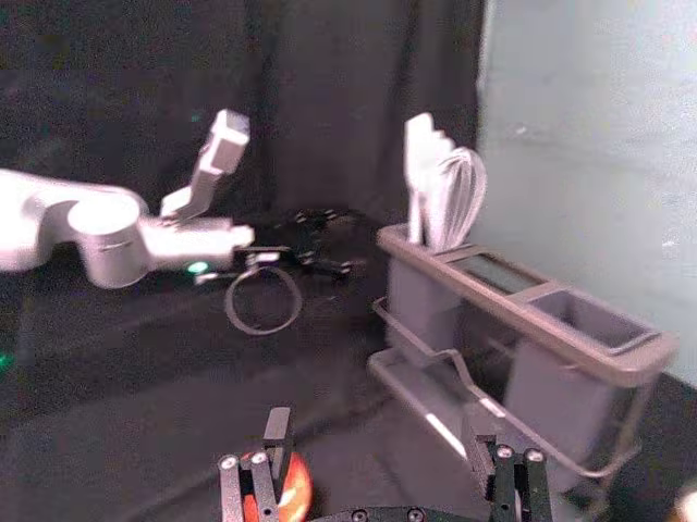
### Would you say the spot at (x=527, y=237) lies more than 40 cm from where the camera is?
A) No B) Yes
B

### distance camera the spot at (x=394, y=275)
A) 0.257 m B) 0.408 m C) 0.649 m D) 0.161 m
B

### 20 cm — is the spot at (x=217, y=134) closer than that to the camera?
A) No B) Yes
A

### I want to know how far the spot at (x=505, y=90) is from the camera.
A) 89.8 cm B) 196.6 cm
A

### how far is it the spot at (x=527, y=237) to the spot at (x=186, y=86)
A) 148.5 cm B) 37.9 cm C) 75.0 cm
C

